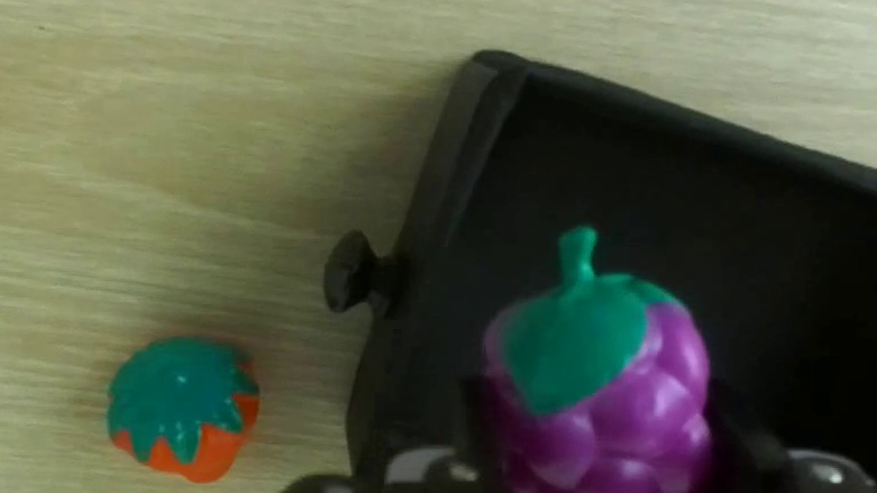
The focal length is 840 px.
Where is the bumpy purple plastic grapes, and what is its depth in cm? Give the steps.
Location: (629, 432)
Opposite edges: (492, 426), (707, 422)
Size in the image = √((707 - 492)² + (426 - 422)²) = 215 px
Real size ≈ 3.7 cm
Depth = focal length · real size / size in the image = 840 · 3.7 / 215 = 14.5 cm
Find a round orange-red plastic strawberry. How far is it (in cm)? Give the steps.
Location: (183, 408)
Opposite edges: (113, 379), (253, 426)
Size in the image = √((253 - 113)² + (426 - 379)²) = 148 px
Real size ≈ 4.4 cm
Depth = focal length · real size / size in the image = 840 · 4.4 / 148 = 25.0 cm
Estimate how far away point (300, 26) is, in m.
0.24
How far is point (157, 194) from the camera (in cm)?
25.5
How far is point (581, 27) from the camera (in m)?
0.25
